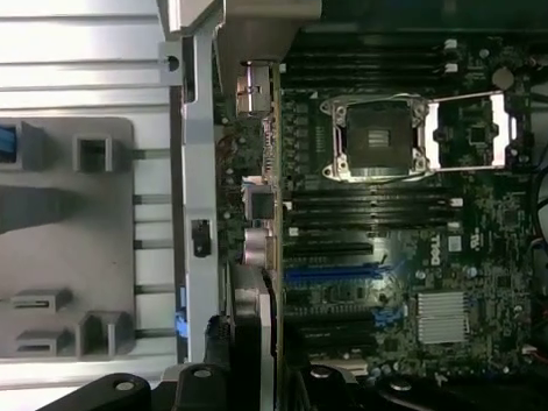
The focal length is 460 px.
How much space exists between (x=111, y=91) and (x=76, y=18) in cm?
7.1

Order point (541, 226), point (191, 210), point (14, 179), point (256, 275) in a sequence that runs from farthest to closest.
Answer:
1. point (541, 226)
2. point (14, 179)
3. point (191, 210)
4. point (256, 275)

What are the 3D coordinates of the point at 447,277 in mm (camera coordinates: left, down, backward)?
(-154, 64, -423)

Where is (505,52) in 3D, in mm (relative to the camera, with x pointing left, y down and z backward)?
(-207, -137, -426)

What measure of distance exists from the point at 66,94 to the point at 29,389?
10.36 inches

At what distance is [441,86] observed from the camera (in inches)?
16.31

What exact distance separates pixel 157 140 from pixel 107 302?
149 mm

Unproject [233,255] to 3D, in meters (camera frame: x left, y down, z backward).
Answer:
(0.035, 0.043, -0.393)

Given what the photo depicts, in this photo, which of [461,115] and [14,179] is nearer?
[14,179]

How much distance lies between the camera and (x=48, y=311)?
0.36 m

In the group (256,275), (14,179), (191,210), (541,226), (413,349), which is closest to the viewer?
(256,275)

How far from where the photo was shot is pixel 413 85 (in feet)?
1.35

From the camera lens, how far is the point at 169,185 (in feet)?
1.32

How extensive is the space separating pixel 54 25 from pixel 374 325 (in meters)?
0.39

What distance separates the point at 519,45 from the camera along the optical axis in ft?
1.41

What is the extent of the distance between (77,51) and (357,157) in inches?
10.35

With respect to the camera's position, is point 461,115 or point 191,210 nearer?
point 191,210

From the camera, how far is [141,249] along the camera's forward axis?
40.1 cm

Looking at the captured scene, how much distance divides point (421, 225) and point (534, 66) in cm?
17.8

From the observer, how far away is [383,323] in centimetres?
40.5

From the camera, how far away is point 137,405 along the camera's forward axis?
0.09 meters

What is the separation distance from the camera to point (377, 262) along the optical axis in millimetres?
412

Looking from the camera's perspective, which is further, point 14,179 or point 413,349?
point 413,349
